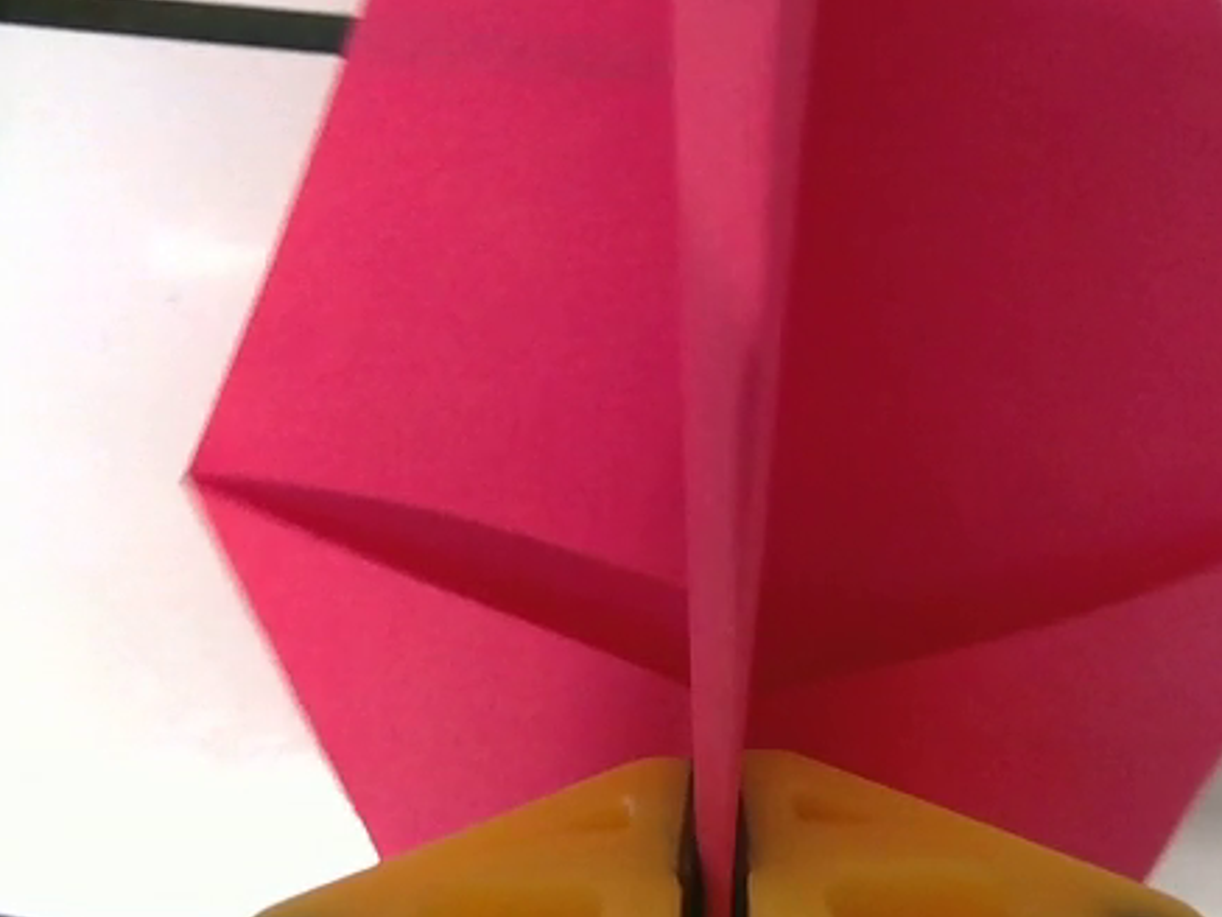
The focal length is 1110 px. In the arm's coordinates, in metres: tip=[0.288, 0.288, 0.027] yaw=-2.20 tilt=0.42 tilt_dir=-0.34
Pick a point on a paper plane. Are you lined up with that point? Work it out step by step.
Paper plane: pixel (775, 280)
Spot straight below the gripper: (732, 746)
Gap right in the image ≈ 0.004 m
Gap up in the image ≈ 0.045 m
Image right, in the arm's axes = (cos(yaw), sin(yaw)) = (cos(-2.20), sin(-2.20)) = (-0.589, -0.808)
Image up, in the arm's axes = (-sin(yaw), cos(yaw)) = (0.808, -0.589)
Move = gap right × image right + gap up × image up = 0.004 × (-0.589, -0.808) + 0.045 × (0.808, -0.589) = (0.034, -0.030) m
Target = tip + move = (0.288, 0.288) + (0.034, -0.030) = (0.322, 0.258) m
Distance to move = √(0.034² + (-0.030)²) = 0.045 m
Lined up (within 0.02 m)? 0.045 ≥ 0.02, so no
